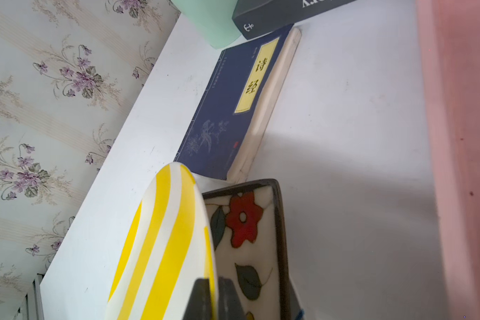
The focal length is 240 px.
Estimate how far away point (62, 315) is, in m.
0.40
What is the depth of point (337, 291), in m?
0.16
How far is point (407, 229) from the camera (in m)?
0.14
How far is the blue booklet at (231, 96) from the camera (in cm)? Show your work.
Physical size ≈ 18.6 cm
Endpoints: (198, 173), (258, 37)
Size in the image = √((258 - 198)² + (173 - 37)²) = 149 px
Distance from the camera = focal length × physical size / size in the image = 240 × 18.6 / 149 = 30.0 cm
